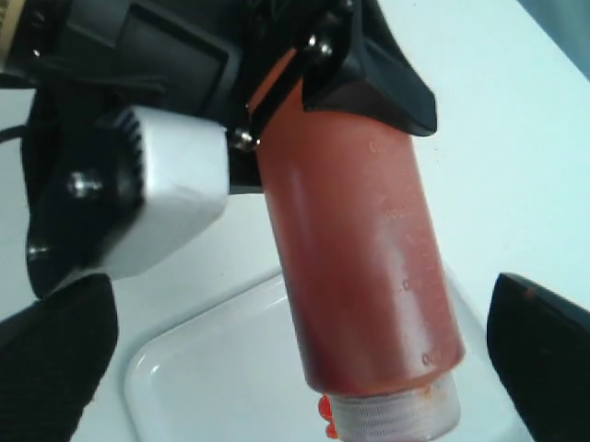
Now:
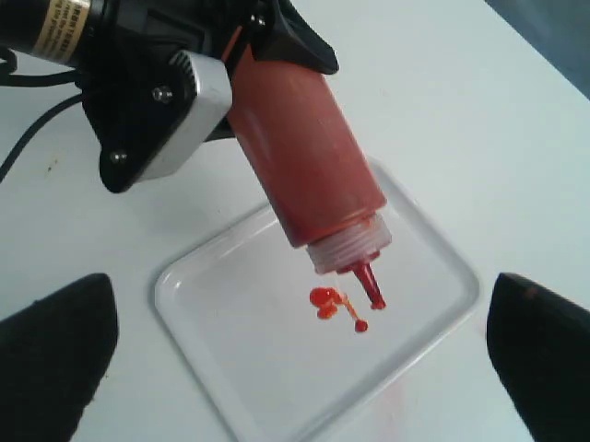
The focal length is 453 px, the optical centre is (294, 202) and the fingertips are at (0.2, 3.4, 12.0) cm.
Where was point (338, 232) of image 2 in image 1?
[380, 396]
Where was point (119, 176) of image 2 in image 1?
[45, 272]
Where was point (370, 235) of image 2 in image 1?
[428, 410]
